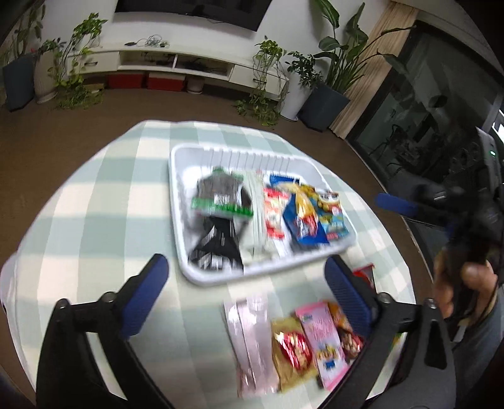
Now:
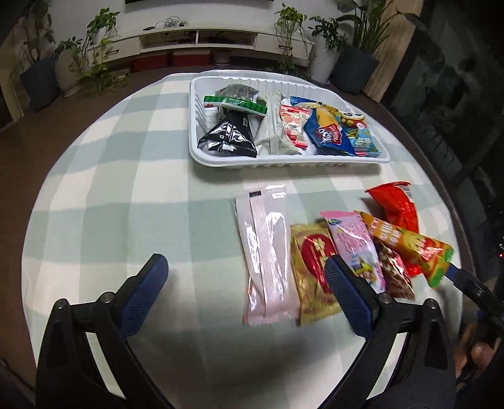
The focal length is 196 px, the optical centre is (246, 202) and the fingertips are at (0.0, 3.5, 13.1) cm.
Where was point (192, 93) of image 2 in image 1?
[173, 171]
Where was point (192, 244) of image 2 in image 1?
[191, 347]
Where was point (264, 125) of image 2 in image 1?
[249, 230]
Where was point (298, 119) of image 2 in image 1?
[277, 207]
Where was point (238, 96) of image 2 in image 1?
[225, 196]
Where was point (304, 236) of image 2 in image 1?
[282, 332]
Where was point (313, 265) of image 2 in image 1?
[289, 354]
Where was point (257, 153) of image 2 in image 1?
[242, 262]
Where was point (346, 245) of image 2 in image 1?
[315, 335]
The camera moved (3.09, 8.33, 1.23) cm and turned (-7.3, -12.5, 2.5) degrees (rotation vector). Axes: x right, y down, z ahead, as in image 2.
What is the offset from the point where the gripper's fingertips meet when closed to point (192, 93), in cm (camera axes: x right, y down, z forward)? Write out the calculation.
In image 1: (173, 171)
Lens distortion: too large to triangulate
Depth ~ 22.5 cm
Right of the camera ~ -7.2 cm
Down from the camera ~ -14.5 cm
From the fingertips = (right, down, depth) - fingertips = (-7.2, -14.5, 22.5) - (0.0, 3.5, 13.1) = (-7.2, -18.0, 9.4) cm
Between the fingers? no
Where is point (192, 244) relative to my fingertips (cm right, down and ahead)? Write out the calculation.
In image 1: (191, 347)
Lens distortion: too large to triangulate
Depth ~ 15.1 cm
Right of the camera ~ -4.4 cm
Down from the camera ~ 3.4 cm
From the fingertips = (right, down, depth) - fingertips = (-4.4, 3.4, 15.1) - (0.0, 3.5, 13.1) = (-4.4, -0.1, 2.0) cm
Between the fingers? no
